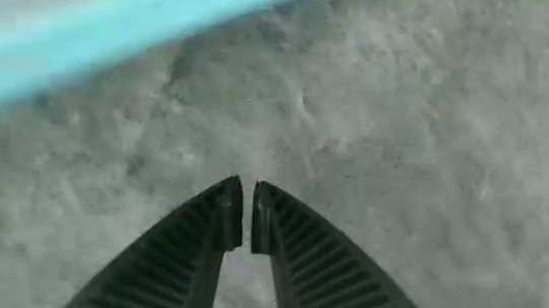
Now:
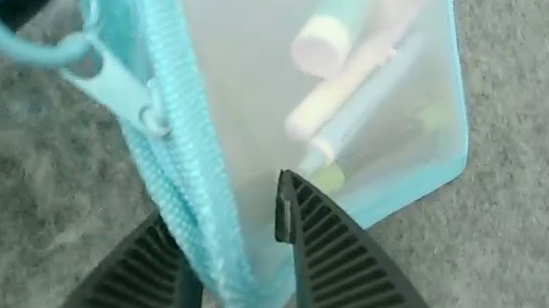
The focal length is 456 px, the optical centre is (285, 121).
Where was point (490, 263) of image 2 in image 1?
[519, 97]
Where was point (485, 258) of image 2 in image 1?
[512, 92]
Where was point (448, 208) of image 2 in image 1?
[453, 42]
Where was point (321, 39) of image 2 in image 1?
out of view
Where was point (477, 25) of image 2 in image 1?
out of view
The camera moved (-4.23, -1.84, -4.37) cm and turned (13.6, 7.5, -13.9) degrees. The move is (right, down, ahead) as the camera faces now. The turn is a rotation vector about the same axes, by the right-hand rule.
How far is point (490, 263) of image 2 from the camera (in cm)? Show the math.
Match in image 1: (519, 97)
Lens distortion: small
Without the rotation = (519, 97) rotated by (-13.6, -7.5, 13.9) degrees = (440, 253)
Shift in x = 440 - 490 = -50 px
Pixels from centre = 440 - 285 = 155 px
Depth = (focal length * move right - pixels from centre * move ahead) / shift = (456 * (-4.23) - 155 * (-4.37)) / (-50) = (-1928.88 - (-677.35)) / (-50) = -1251.53 / (-50) = 25.0 cm
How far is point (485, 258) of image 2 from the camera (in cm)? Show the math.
Match in image 1: (512, 92)
Lens distortion: small
Without the rotation = (512, 92) rotated by (-13.6, -7.5, 13.9) degrees = (434, 246)
Shift in x = 434 - 485 = -51 px
Pixels from centre = 434 - 285 = 149 px
Depth = (focal length * move right - pixels from centre * move ahead) / shift = (456 * (-4.23) - 149 * (-4.37)) / (-51) = (-1928.88 - (-651.13)) / (-51) = -1277.75 / (-51) = 25.1 cm
